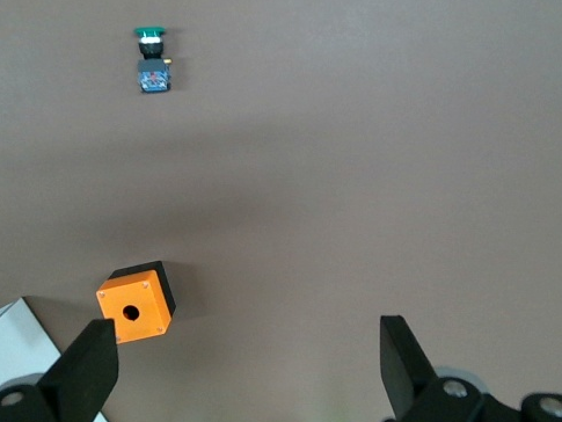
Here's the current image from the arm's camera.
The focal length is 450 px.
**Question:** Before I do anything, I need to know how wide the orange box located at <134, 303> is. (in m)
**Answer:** My estimate is 0.082 m.

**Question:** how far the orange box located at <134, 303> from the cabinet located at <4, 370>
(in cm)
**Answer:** Around 17.3 cm, point to point.

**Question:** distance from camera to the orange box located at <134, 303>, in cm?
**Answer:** 56.9 cm or so.

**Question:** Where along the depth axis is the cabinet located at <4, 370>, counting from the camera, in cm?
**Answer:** It's 54.5 cm away.

